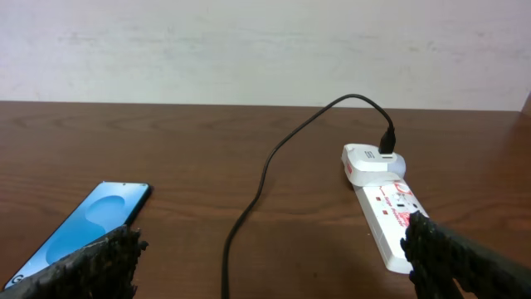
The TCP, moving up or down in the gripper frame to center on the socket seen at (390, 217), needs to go 12.1 centimeters down.
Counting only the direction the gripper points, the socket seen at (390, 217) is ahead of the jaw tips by 16.7 centimeters.
